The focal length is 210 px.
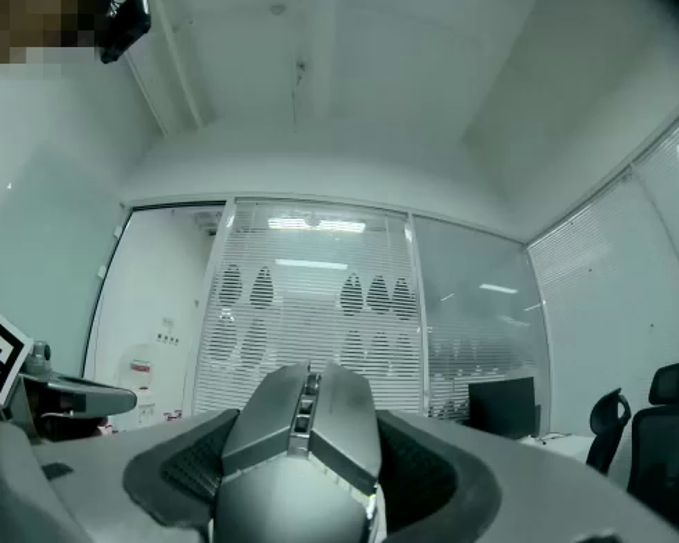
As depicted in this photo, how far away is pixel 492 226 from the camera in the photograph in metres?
1.558

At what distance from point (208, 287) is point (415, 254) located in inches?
48.98

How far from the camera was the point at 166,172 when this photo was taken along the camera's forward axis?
4.239 ft

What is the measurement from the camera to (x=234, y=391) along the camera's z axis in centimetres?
85.8

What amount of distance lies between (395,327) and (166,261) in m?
1.560

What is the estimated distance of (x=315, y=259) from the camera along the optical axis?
1236 millimetres

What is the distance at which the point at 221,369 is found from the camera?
888 mm

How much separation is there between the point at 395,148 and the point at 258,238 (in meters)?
1.396

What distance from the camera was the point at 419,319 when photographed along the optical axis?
1162mm

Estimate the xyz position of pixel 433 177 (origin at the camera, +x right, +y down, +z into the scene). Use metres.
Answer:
(0.774, -0.780, 1.653)

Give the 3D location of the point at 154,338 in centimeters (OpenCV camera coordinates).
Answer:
(-120.5, 40.4, 100.5)

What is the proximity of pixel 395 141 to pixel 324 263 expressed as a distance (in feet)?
4.496

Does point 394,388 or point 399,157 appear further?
point 399,157

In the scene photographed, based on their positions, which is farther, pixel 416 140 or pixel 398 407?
pixel 416 140

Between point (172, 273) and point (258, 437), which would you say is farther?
point (172, 273)

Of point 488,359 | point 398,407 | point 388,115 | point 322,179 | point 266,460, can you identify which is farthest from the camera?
point 388,115

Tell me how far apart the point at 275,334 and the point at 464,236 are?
147.5 cm

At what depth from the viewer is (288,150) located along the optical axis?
1514mm

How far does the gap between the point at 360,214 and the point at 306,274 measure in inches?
22.34

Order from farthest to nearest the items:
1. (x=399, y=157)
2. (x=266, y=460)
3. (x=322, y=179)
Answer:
(x=399, y=157) → (x=322, y=179) → (x=266, y=460)

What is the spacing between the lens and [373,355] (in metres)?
1.069

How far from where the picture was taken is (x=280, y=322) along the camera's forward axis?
105.9cm

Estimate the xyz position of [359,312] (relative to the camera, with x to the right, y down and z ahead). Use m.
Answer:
(0.115, 0.227, 1.156)
